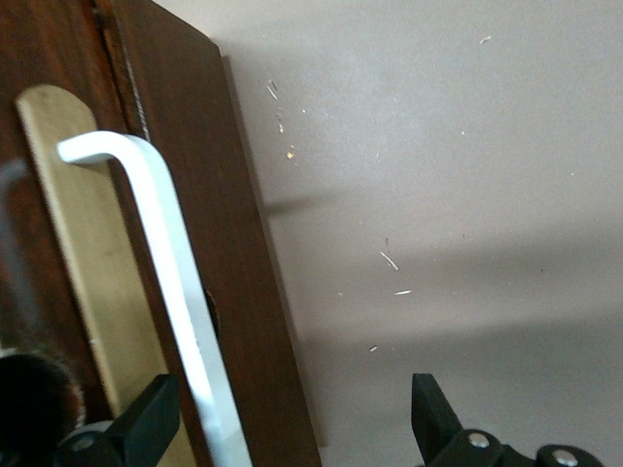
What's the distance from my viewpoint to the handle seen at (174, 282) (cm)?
The distance between the lens and the handle seen at (174, 282) is 13.8 cm.

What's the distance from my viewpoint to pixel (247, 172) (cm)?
The distance between the lens and pixel (247, 172) is 27.8 cm.

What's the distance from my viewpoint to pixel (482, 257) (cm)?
The distance between the lens and pixel (482, 257) is 25.7 cm.

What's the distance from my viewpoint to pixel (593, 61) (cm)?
The distance between the lens and pixel (593, 61) is 22.4 cm.

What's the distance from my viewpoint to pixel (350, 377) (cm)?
The distance between the lens and pixel (350, 377) is 29.3 cm.

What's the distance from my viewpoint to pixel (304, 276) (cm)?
The distance between the lens and pixel (304, 276) is 29.0 cm.

